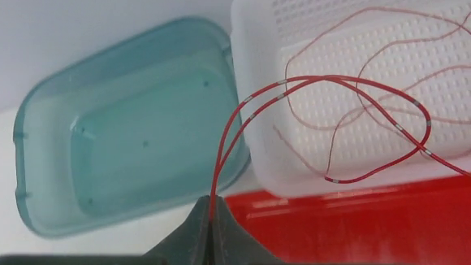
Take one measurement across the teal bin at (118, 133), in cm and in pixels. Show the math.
Actual size ≈ 25.1 cm
Edge pixels: (102, 51), (149, 212)
Size in the image = √((149 - 102)² + (212 - 51)²) = 168 px
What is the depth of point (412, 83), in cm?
38.9
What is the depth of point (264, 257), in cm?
8.0
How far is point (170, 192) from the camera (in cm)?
47.6
